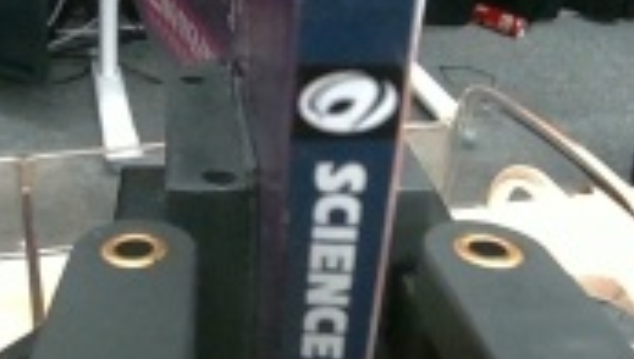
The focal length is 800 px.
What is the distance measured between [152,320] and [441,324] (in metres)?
0.03

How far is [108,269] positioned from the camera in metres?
0.07

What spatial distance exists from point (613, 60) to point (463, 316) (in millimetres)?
2394

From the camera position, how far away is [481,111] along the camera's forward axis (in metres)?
0.29

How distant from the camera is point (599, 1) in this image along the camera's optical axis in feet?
8.27

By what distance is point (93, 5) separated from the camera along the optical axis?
1.87 m

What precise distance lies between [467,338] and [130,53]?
196.4cm

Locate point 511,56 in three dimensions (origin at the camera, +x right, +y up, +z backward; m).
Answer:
(0.513, 0.337, -2.236)

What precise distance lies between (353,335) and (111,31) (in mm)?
1713

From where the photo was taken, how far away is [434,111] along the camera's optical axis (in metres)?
1.83

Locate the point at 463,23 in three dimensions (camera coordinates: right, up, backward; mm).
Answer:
(417, 458, -2377)

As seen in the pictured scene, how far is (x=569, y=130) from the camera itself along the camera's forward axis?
1.95 metres

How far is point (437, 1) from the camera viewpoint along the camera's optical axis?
7.518 ft

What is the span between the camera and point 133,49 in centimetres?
197.3

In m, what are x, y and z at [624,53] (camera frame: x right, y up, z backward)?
(0.840, 0.360, -2.345)

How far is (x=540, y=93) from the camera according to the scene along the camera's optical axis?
81.95 inches
